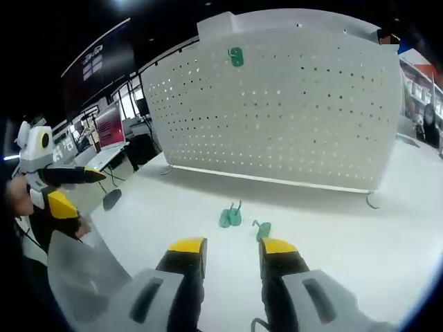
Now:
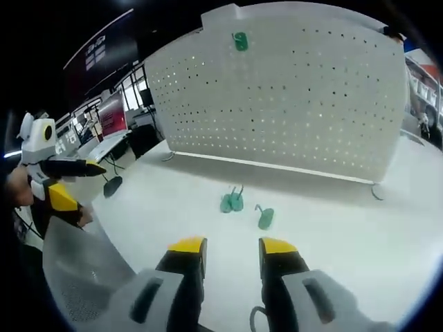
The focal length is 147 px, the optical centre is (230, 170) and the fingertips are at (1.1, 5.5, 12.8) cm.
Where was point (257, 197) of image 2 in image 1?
[255, 212]
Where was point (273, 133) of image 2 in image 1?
[269, 148]
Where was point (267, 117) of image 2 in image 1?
[263, 132]
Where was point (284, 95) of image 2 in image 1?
[279, 111]
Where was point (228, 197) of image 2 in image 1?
[226, 212]
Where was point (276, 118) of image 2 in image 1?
[272, 133]
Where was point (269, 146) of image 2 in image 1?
[266, 160]
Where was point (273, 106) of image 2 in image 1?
[269, 122]
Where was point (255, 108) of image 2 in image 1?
[251, 124]
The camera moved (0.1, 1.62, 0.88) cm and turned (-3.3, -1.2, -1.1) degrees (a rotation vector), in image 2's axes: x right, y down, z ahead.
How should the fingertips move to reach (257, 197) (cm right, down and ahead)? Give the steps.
In image 1: (255, 212)
Lens distortion: small
Without the rotation = (255, 212) rotated by (3.3, 1.2, 1.1) degrees = (257, 204)
Disparity in y = 204 - 197 = 7 px, too small to triangulate
Depth by eye ~ 30.7 cm
Right of the camera ~ 5.7 cm
Down from the camera ~ 5.8 cm
From the fingertips = (right, down, depth) - fingertips = (5.7, 5.8, 30.7) - (1.1, 5.5, 12.8) = (4.6, 0.3, 17.9) cm
Between the fingers? no
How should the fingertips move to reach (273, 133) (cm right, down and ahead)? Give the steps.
In image 1: (269, 148)
Lens distortion: small
Without the rotation = (269, 148) rotated by (3.3, 1.2, 1.1) degrees = (273, 140)
Disparity in y = 140 - 133 = 7 px, too small to triangulate
Depth by eye ~ 32.0 cm
Right of the camera ~ 9.7 cm
Down from the camera ~ -8.3 cm
From the fingertips = (right, down, depth) - fingertips = (9.7, -8.3, 32.0) - (1.1, 5.5, 12.8) = (8.6, -13.8, 19.2) cm
Between the fingers? no
